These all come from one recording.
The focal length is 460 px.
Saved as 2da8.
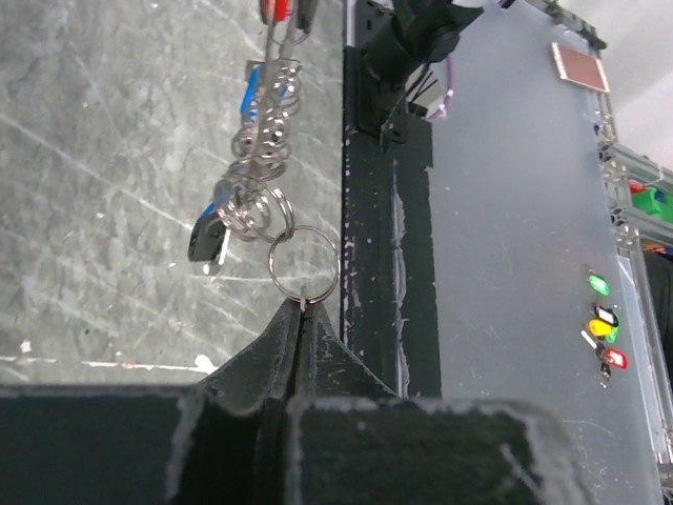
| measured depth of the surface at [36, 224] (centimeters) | 33.5 |
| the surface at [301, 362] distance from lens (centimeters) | 9.2 |
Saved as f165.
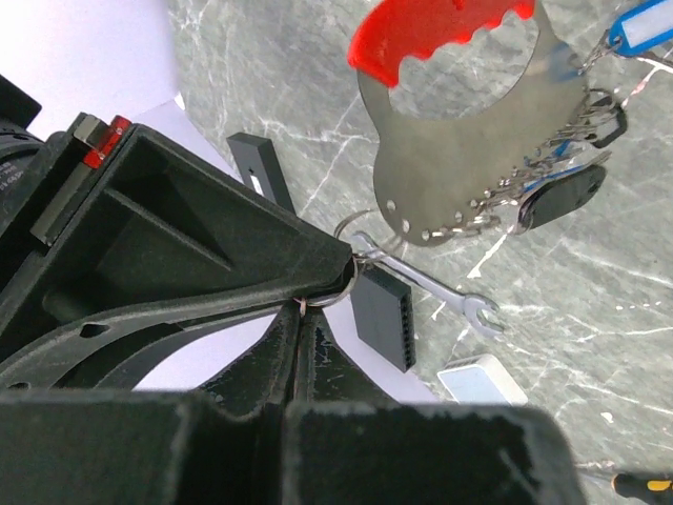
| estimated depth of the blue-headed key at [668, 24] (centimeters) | 23.0 |
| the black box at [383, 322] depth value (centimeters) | 62.8 |
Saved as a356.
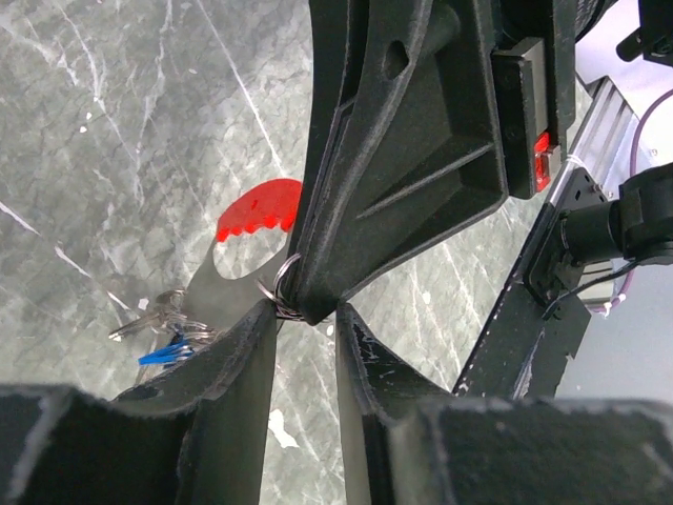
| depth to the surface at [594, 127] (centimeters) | 62.6 |
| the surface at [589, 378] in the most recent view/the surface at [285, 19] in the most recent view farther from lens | surface at [589, 378] in the most recent view |
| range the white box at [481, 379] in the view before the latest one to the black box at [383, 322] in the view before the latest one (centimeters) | 15.6 |
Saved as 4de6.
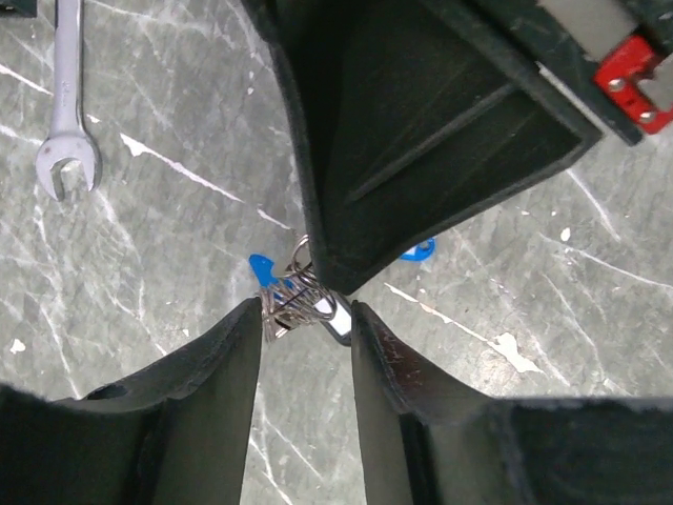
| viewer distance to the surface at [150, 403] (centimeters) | 6.7 |
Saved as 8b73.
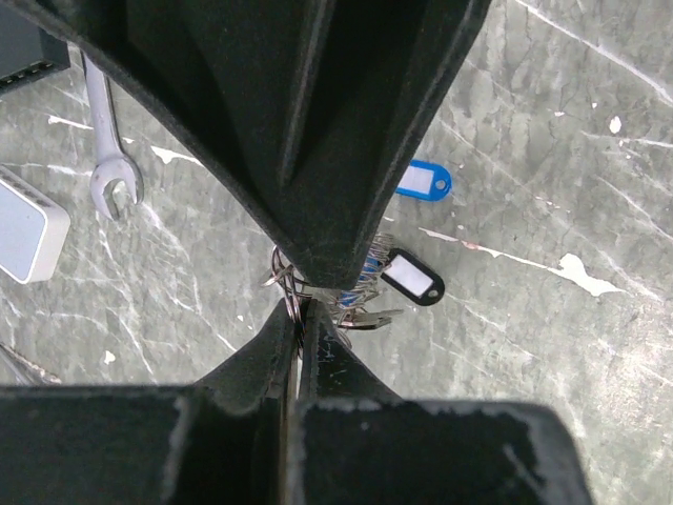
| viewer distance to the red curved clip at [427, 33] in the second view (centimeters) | 17.1 |
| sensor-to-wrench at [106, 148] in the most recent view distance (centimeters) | 35.4 |
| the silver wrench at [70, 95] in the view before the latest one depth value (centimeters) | 31.4 |
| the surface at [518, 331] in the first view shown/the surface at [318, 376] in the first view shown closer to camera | surface at [318, 376] in the first view shown |
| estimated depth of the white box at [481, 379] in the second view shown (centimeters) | 51.8 |
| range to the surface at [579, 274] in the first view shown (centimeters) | 66.5 |
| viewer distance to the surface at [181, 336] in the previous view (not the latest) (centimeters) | 32.2 |
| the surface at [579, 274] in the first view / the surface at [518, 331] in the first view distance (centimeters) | 17.7 |
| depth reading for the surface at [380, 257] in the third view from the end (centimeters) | 15.0 |
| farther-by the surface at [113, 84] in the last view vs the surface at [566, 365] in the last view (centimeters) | 8.8 |
